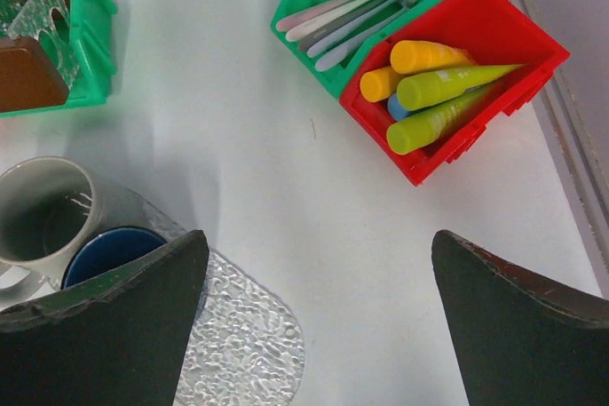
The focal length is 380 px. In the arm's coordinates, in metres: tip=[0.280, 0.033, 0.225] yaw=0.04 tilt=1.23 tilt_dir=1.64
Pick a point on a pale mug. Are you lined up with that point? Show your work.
Pale mug: pixel (51, 203)
Going straight down, the gripper lands at: (332, 292)
Error right in the picture: about -0.266 m
Error up in the picture: about 0.078 m
Picture right, in the arm's axes = (cos(yaw), sin(yaw)) = (cos(0.04), sin(0.04)) = (0.999, 0.040)
Picture up, in the arm's axes = (-sin(yaw), cos(yaw)) = (-0.040, 0.999)
Move = error right * picture right + error up * picture up = -0.266 * (0.999, 0.040) + 0.078 * (-0.040, 0.999) = (-0.269, 0.067) m
Target = tip + move = (0.280, 0.033) + (-0.269, 0.067) = (0.011, 0.100) m
Distance to move = sqrt((-0.269)^2 + 0.067^2) = 0.277 m
Lined up (within 0.02 m)? 0.277 >= 0.02, so no
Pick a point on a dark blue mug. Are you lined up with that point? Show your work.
Dark blue mug: pixel (123, 243)
Going straight down, the gripper lands at: (332, 292)
Error right in the picture: about -0.165 m
Error up in the picture: about 0.031 m
Picture right, in the arm's axes = (cos(yaw), sin(yaw)) = (cos(0.04), sin(0.04)) = (0.999, 0.040)
Picture up, in the arm's axes = (-sin(yaw), cos(yaw)) = (-0.040, 0.999)
Move = error right * picture right + error up * picture up = -0.165 * (0.999, 0.040) + 0.031 * (-0.040, 0.999) = (-0.166, 0.024) m
Target = tip + move = (0.280, 0.033) + (-0.166, 0.024) = (0.114, 0.057) m
Distance to move = sqrt((-0.166)^2 + 0.024^2) = 0.168 m
Lined up (within 0.02 m)? 0.168 >= 0.02, so no
